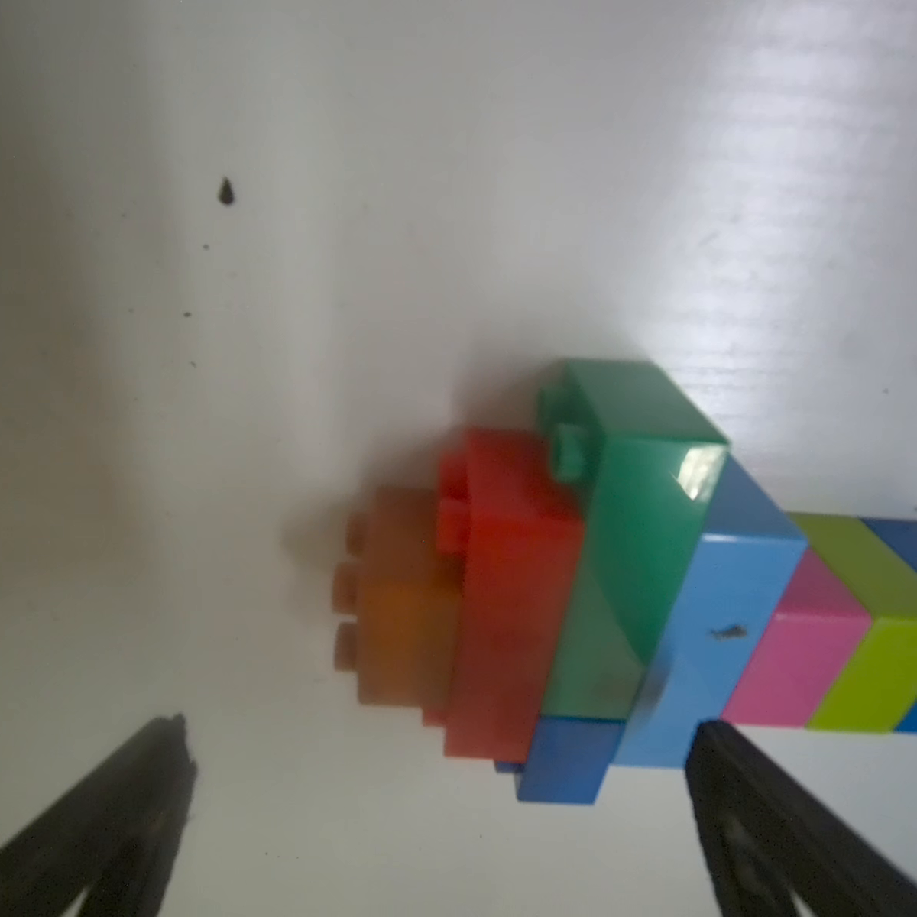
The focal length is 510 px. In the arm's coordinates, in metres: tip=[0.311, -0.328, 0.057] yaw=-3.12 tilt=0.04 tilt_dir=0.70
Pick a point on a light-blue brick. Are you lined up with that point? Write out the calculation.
Light-blue brick: pixel (733, 605)
Going straight down, the gripper lands at: (440, 707)
Gap right in the image ≈ 0.051 m
Gap up in the image ≈ 0.026 m
Image right, in the arm's axes = (cos(yaw), sin(yaw)) = (cos(-3.12), sin(-3.12)) = (-1.000, -0.022)
Image up, in the arm's axes = (-sin(yaw), cos(yaw)) = (0.022, -1.000)
Move = gap right × image right + gap up × image up = 0.051 × (-1.000, -0.022) + 0.026 × (0.022, -1.000) = (-0.050, -0.027) m
Target = tip + move = (0.311, -0.328) + (-0.050, -0.027) = (0.261, -0.355) m
Distance to move = √((-0.050)² + (-0.027)²) = 0.057 m
Lined up (within 0.02 m)? 0.057 ≥ 0.02, so no
